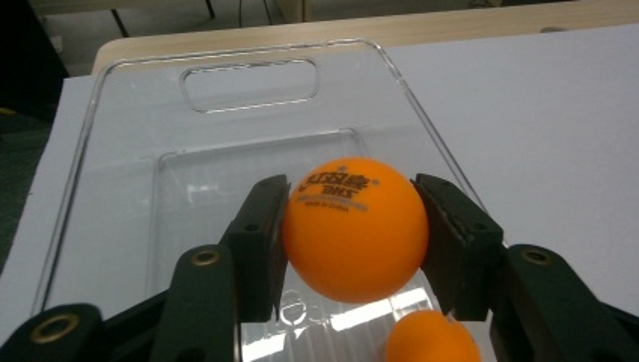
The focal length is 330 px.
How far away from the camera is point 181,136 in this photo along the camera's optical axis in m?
0.248

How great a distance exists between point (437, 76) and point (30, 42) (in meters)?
1.171

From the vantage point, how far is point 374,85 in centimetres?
21.1

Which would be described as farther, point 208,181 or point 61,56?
point 61,56

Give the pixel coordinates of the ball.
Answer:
[354,230]

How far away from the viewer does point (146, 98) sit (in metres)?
0.204

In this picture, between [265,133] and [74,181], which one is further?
[265,133]

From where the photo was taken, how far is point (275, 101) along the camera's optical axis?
0.282 metres

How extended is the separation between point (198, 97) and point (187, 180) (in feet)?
0.293

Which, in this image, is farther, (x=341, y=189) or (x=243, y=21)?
(x=243, y=21)

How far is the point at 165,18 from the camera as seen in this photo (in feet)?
5.154

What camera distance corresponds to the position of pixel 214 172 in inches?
9.24

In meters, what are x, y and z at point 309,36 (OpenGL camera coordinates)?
(-0.012, 0.170, -0.385)

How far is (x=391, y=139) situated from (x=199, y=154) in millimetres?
148

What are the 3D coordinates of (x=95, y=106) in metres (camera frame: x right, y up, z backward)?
(-0.108, 0.036, -0.156)

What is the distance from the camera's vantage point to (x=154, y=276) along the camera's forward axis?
0.622 feet

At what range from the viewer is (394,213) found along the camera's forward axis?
6.8 centimetres

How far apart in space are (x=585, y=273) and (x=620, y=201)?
77 millimetres
